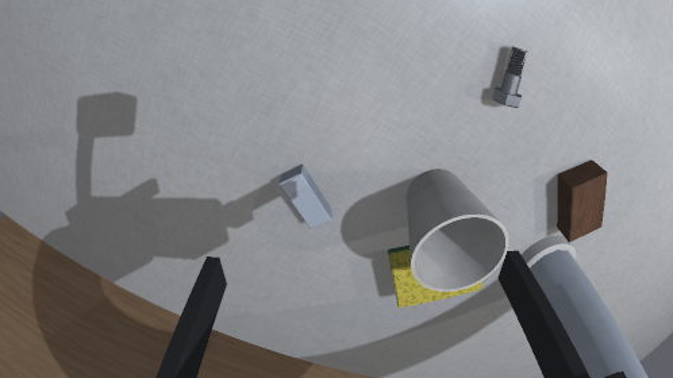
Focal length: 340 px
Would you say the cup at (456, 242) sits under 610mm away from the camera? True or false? True
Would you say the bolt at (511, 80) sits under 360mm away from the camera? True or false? True
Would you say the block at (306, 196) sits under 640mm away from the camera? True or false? True
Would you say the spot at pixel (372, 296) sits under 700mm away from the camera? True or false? True
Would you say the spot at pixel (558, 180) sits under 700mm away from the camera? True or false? True
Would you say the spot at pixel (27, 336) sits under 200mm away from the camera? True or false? False
